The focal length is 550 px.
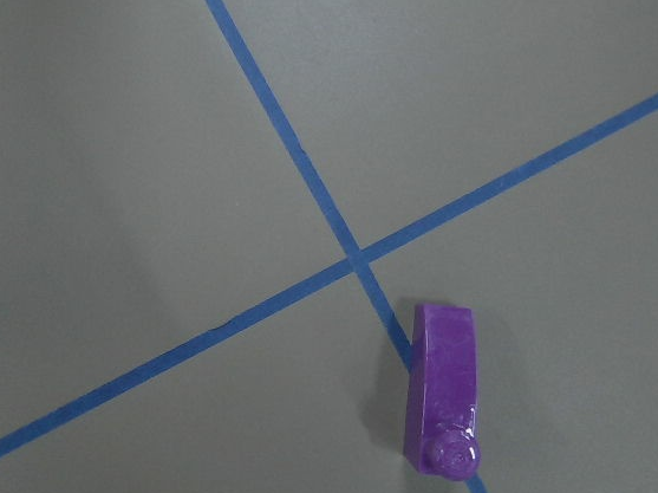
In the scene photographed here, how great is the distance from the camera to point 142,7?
14.18 inches

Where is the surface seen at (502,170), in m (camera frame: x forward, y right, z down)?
(0.368, 0.115, -0.050)

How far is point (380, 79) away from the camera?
368 millimetres

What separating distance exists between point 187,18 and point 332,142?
5.04 inches

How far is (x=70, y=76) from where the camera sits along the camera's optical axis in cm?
35.2

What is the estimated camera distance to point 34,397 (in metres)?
0.332

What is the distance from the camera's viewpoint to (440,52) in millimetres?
372

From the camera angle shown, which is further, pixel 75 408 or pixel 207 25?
pixel 207 25

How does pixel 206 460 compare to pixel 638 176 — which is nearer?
pixel 206 460

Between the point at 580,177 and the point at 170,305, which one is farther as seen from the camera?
the point at 580,177

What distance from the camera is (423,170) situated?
36.4 centimetres

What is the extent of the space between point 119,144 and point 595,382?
343 millimetres

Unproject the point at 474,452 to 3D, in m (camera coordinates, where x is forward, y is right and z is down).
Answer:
(0.299, 0.078, 0.110)

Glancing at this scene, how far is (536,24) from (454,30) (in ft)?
0.190

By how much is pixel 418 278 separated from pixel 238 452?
15.6cm

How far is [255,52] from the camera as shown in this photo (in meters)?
0.363

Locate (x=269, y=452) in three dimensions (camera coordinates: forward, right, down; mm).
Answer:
(340, -36, 127)

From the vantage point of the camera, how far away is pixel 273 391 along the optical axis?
1.127 ft

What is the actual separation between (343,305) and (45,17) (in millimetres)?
273

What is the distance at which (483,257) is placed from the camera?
36.1 centimetres

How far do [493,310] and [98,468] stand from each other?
0.867 feet
